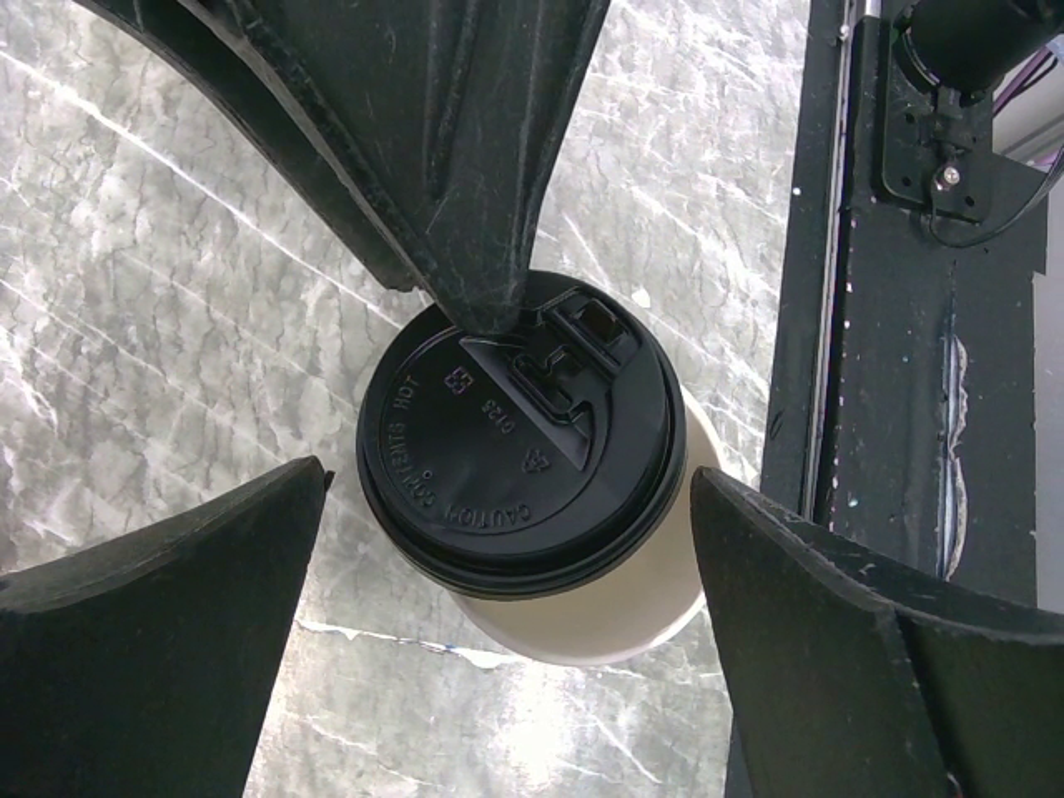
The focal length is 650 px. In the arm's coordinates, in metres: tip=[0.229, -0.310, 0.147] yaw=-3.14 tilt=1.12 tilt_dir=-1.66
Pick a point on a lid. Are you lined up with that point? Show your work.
Lid: pixel (522, 453)
Spot straight below the gripper: (499, 483)
Offset right in the picture ≈ 0.005 m
Offset up in the picture ≈ 0.008 m
Picture right, in the arm's axes = (cos(yaw), sin(yaw)) = (cos(-3.14), sin(-3.14)) = (-1.000, -0.002)
Picture up, in the arm's axes = (-sin(yaw), cos(yaw)) = (0.002, -1.000)
Move = offset right × picture right + offset up × picture up = 0.005 × (-1.000, -0.002) + 0.008 × (0.002, -1.000) = (-0.005, -0.008) m
New position = tip + move = (0.229, -0.310) + (-0.005, -0.008) = (0.224, -0.318) m
Distance to move = √((-0.005)² + (-0.008)²) = 0.009 m
Lined up (within 0.02 m)? 0.009 < 0.02, so yes
